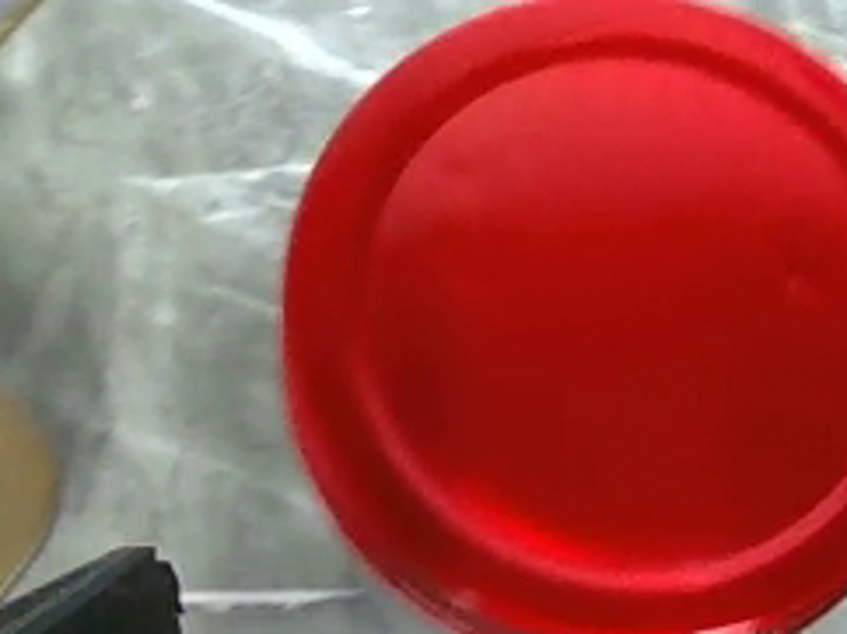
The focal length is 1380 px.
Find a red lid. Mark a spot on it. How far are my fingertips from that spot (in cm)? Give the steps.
Where the fingertips would meet: at (560, 592), depth ≈ 14.9 cm
Red lid: at (631, 295), depth ≈ 12.8 cm
Forward = object depth − fingertip depth = 12.8 − 14.9 = -2.1 cm
Right of the fingertips ≈ 0.7 cm
Down from the fingertips ≈ -3.0 cm
Distance = √(forward² + right² + down²) = √((-2.1)² + 0.7² + (-3.0)²) = 3.7 cm
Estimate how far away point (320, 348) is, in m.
0.12
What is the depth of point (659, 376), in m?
0.13
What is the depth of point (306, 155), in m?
0.25
